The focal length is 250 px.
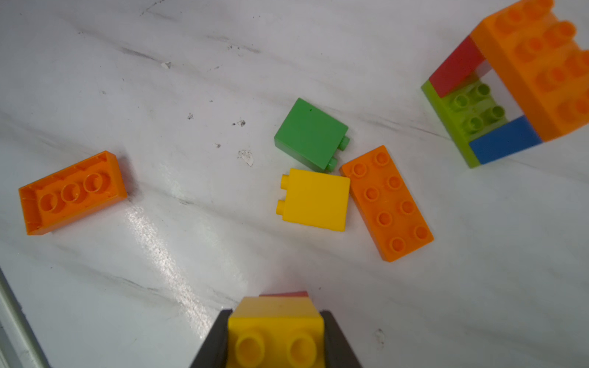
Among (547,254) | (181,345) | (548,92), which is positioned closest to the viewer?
(548,92)

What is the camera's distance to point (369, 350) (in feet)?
0.503

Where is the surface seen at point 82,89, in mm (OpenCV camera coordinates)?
(-162, -67, 177)

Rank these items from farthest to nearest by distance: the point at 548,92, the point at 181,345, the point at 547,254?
1. the point at 547,254
2. the point at 181,345
3. the point at 548,92

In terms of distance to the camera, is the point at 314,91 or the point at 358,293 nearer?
the point at 358,293

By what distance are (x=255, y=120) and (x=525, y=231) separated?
19.0 cm

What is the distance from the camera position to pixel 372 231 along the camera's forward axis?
157 millimetres

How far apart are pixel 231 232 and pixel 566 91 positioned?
0.186 meters

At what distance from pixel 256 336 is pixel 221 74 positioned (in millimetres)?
168

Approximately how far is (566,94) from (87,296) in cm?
28.5

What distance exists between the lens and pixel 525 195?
176 mm

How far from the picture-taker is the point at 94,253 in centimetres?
15.6

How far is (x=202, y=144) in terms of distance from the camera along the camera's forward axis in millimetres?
172

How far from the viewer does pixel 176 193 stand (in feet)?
0.543

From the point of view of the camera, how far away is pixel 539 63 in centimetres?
12.9

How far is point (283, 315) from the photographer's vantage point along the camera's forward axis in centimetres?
7.8

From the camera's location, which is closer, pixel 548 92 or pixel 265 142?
pixel 548 92

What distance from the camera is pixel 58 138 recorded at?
16.9cm

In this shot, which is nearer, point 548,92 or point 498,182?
point 548,92

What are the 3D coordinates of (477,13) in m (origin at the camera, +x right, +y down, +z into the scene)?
(0.137, -0.120, 0.201)

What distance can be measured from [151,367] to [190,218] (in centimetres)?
8.9

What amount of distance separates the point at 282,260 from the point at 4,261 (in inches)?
7.51

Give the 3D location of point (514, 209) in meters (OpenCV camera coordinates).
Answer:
(0.142, 0.016, 0.173)
